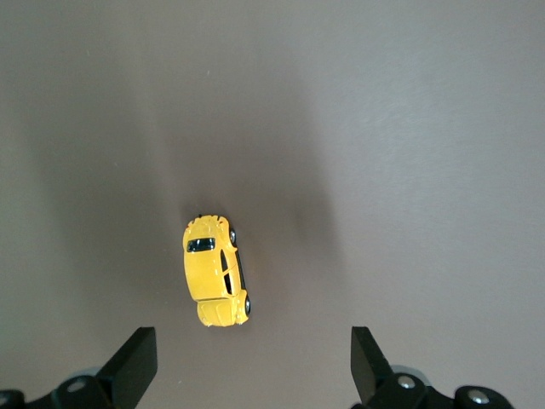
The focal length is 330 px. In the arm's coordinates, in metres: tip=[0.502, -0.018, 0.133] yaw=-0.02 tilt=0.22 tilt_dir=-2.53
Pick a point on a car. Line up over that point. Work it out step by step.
Car: pixel (215, 277)
Going straight down, the gripper lands at: (292, 242)
Gap right in the picture ≈ -0.061 m
Gap up in the picture ≈ -0.020 m
Picture right, in the arm's axes = (cos(yaw), sin(yaw)) = (cos(-0.02), sin(-0.02)) = (1.000, -0.020)
Picture up, in the arm's axes = (-sin(yaw), cos(yaw)) = (0.020, 1.000)
Move = gap right · picture right + gap up · picture up = -0.061 · (1.000, -0.020) + (-0.020) · (0.020, 1.000) = (-0.061, -0.019) m
Target = tip + move = (0.502, -0.018) + (-0.061, -0.019) = (0.441, -0.037) m
Length of the move = √((-0.061)² + (-0.019)²) = 0.064 m
Lined up before moving (within 0.02 m)? 0.064 ≥ 0.02, so no
